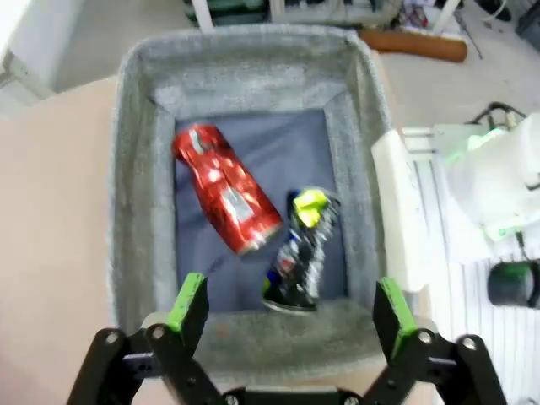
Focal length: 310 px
| 3D distance between the red can at <224, 188> and the dark can at <301, 249> | 3.2 inches |
| the basket range from camera | 9.1 inches |
| the red can at <224, 188> width across | 2.0 inches |
| the dark can at <301, 249> depth | 9.7 inches |
